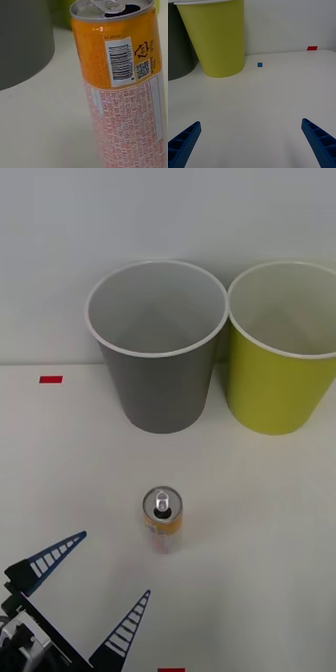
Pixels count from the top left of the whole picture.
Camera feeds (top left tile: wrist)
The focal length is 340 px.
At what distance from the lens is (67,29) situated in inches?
20.66

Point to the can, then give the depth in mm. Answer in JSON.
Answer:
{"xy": [126, 88], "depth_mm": 201}

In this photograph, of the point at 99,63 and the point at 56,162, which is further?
the point at 56,162

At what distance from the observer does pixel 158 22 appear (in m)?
0.482

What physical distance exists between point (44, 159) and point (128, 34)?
0.149 meters

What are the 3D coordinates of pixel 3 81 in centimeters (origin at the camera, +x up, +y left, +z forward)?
(0.5, 9.0, 39.7)

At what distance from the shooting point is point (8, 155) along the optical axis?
0.304m

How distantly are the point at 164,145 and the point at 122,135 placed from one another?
0.121 ft

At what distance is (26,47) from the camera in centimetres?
39.3

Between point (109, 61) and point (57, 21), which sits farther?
point (57, 21)

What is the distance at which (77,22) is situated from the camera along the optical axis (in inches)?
7.51

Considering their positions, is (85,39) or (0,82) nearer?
(85,39)

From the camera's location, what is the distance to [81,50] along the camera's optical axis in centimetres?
20.1

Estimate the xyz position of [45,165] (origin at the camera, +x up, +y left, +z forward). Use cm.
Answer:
(-6.4, 3.0, 28.4)

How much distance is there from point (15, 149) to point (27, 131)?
23mm

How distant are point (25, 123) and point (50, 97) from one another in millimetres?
44

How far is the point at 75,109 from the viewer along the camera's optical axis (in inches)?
13.44

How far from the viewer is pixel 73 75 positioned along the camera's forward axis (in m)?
0.399
